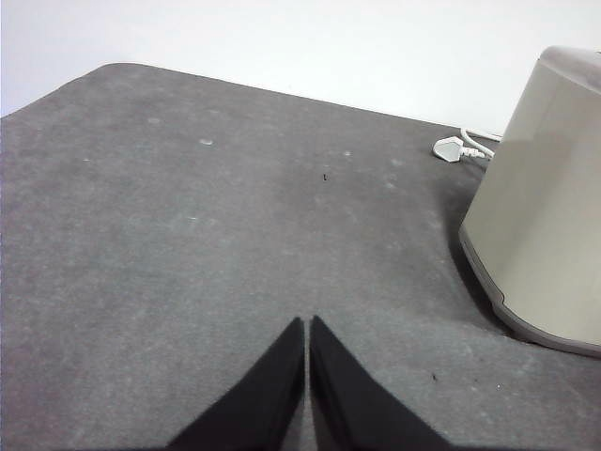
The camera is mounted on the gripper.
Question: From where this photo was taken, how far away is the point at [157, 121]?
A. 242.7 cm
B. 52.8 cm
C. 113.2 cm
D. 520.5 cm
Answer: B

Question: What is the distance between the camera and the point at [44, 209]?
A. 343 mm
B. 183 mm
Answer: A

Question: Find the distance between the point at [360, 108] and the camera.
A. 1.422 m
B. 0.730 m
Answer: B

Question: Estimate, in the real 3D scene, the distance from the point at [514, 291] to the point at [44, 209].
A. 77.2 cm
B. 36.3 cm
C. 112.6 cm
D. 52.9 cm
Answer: B

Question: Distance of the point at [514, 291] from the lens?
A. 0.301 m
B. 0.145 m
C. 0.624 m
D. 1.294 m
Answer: A

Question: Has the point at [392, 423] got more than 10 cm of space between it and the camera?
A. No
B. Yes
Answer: A

